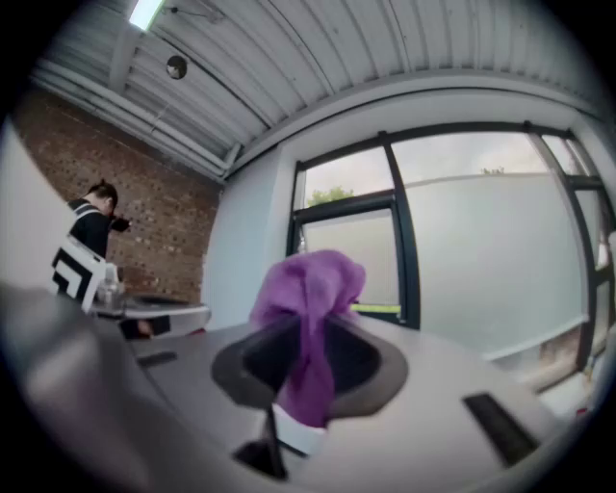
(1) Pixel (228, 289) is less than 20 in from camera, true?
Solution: no
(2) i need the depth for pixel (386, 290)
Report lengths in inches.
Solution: roughly 39 in
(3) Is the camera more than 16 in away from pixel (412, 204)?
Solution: yes
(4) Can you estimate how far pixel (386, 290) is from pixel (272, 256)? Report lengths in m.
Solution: roughly 0.89 m
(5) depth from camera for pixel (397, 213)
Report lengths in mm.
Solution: roughly 816 mm
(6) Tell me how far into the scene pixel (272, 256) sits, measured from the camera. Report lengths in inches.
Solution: roughly 42 in
